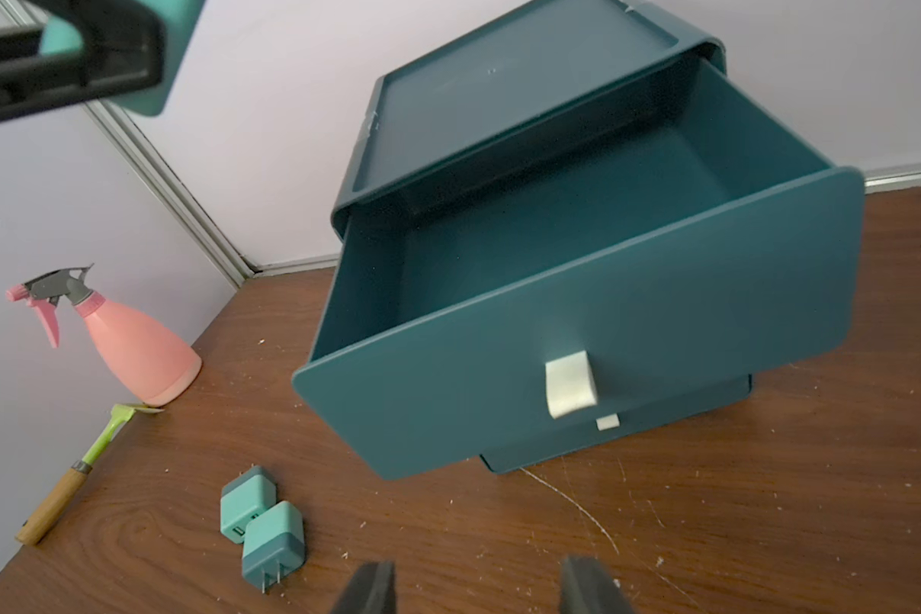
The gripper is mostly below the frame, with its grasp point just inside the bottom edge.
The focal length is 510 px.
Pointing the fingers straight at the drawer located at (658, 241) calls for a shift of 2.4 in right and 1.3 in up.
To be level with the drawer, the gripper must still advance 3.2 in.
